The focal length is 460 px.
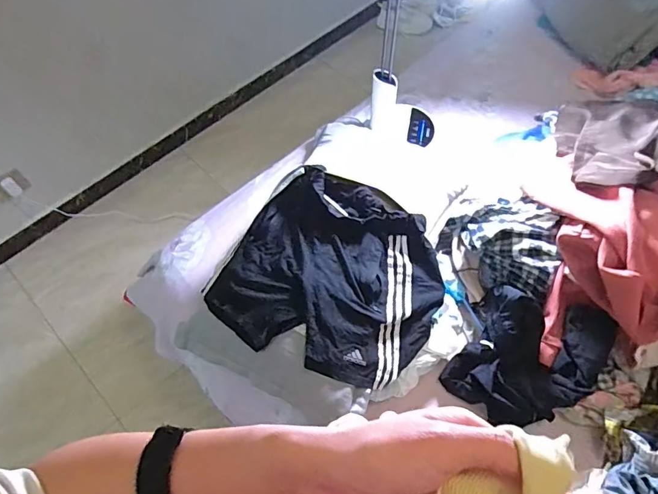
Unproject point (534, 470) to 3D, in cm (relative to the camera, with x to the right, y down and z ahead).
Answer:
(9.4, 10.3, 20.4)

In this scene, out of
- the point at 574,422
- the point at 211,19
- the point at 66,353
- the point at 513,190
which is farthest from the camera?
the point at 211,19

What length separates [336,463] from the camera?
0.710ft

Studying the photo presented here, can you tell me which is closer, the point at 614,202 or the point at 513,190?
the point at 614,202

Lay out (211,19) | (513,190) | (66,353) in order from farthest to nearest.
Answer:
(211,19)
(66,353)
(513,190)

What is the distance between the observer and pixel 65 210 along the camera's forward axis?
1.647m

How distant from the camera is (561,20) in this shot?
1.378m

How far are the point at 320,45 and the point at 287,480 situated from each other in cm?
199.2

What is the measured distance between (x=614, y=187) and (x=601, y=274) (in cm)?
16.2

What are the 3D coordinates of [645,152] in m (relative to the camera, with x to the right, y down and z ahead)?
(0.586, -0.172, 0.872)

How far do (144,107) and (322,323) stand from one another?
1.203 meters

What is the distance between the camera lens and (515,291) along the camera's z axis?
2.900 ft

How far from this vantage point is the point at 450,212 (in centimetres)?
105.8

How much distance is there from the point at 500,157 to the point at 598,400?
1.939ft

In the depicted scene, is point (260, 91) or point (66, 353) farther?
point (260, 91)

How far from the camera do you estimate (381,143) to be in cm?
123.2

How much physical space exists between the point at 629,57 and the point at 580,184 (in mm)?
640

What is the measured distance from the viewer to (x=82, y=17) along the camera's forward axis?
130.8cm

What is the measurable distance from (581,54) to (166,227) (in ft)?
4.604

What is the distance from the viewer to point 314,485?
222 mm

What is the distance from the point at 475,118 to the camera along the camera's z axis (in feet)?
4.212

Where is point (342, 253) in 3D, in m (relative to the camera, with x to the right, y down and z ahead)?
(0.026, 0.016, 0.938)

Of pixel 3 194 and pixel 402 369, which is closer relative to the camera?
pixel 402 369
